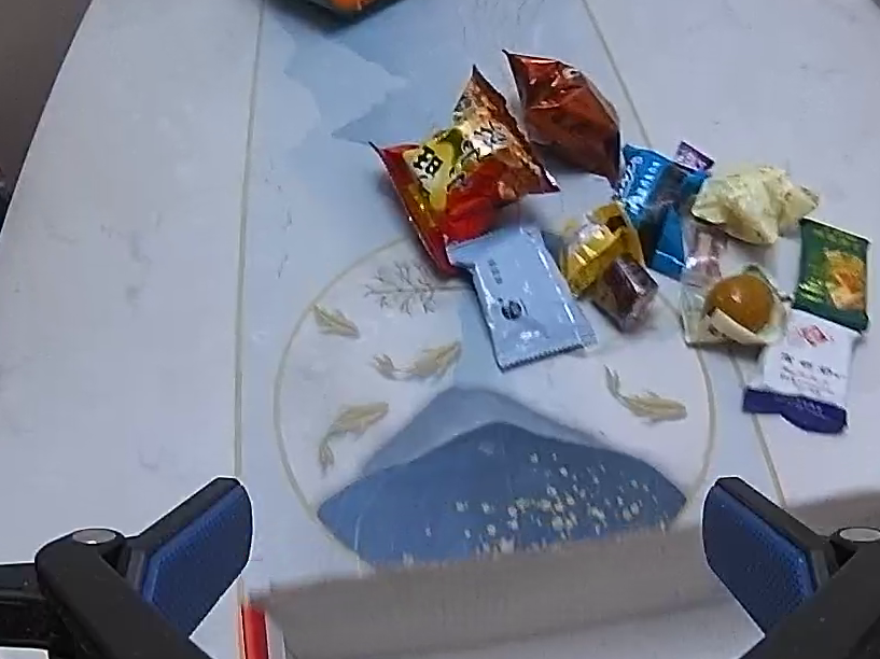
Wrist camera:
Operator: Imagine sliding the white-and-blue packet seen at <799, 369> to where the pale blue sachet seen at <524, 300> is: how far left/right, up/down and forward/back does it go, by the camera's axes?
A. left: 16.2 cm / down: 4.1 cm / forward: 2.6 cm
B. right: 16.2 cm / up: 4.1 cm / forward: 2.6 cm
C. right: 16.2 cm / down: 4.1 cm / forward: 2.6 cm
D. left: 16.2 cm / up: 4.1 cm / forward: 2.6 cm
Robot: D
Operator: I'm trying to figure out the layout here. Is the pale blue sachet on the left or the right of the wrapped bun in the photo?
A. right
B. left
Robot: B
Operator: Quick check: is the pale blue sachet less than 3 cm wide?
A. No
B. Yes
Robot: A
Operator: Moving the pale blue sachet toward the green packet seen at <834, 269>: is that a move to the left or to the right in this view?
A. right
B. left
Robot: A
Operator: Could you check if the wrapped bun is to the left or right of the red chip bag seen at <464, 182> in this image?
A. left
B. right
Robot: B
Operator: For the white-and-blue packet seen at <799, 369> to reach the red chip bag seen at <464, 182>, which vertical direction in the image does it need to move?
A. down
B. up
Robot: B
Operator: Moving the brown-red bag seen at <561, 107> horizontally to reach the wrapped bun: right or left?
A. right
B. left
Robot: A
